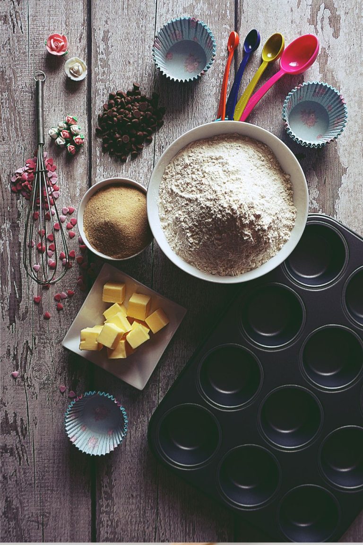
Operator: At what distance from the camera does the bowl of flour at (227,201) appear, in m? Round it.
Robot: Somewhere near 0.58 meters.
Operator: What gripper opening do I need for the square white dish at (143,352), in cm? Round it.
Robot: About 11 centimeters across.
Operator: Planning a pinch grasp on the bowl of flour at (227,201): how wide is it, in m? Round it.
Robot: About 0.17 meters across.
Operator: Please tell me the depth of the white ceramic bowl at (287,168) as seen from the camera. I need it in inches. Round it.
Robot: About 24 inches.
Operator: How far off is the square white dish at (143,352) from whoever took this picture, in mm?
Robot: Depth: 651 millimeters.
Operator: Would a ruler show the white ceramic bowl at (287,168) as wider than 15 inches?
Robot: no
